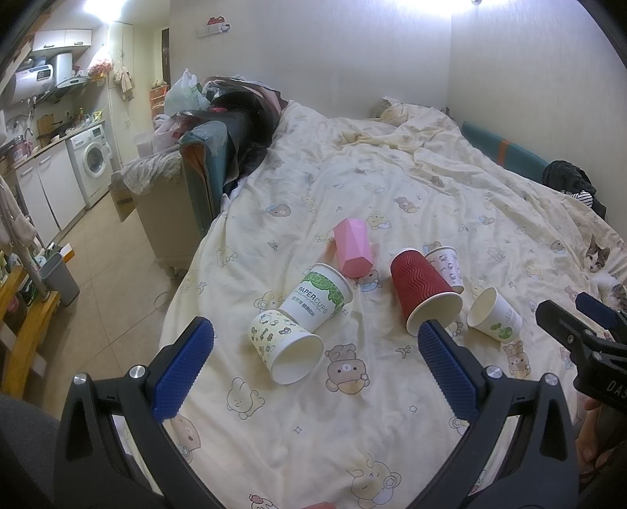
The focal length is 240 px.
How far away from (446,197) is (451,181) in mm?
132

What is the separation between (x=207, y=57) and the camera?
108.5cm

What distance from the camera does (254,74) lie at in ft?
4.019

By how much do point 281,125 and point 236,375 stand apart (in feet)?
3.684

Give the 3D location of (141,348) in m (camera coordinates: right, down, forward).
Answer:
(-0.709, 0.397, 0.738)

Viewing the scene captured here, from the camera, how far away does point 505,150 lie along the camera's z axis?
3.131ft

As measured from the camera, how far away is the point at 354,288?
0.375m

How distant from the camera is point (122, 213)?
0.771 metres

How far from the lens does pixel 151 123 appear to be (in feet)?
8.030

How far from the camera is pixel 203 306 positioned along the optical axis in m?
0.273

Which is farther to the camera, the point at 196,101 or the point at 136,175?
the point at 196,101

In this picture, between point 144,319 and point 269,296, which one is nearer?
point 269,296

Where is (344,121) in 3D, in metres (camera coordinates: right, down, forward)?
(0.174, -0.756, 1.259)

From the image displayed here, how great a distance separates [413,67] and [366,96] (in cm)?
47.0

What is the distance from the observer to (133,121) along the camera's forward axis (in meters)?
2.031

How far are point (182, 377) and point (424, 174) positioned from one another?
909mm

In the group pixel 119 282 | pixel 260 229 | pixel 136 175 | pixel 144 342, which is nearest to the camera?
pixel 260 229

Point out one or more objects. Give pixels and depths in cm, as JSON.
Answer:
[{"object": "green-leaf cup", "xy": [319, 297], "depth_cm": 29.2}, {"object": "bed", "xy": [450, 195], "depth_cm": 64.7}]
